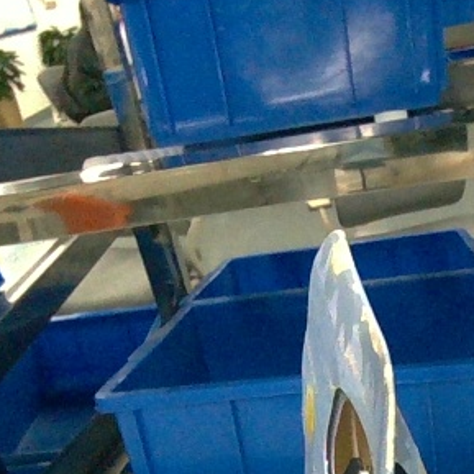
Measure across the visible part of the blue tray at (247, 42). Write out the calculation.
Actual size ≈ 31.9 cm
Endpoints: (135, 62), (438, 11)
Size in the image = √((438 − 135)² + (62 − 11)²) = 307 px
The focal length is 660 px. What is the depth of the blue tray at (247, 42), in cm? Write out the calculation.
Depth = focal length × actual size ÷ size in the image = 660 × 31.9 ÷ 307 = 68.6 cm
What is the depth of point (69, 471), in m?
0.836
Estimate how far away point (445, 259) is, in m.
1.163
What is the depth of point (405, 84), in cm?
69.2
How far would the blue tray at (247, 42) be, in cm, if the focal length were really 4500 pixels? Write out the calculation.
Depth = focal length × actual size ÷ size in the image = 4500 × 31.9 ÷ 307 = 467.6 cm
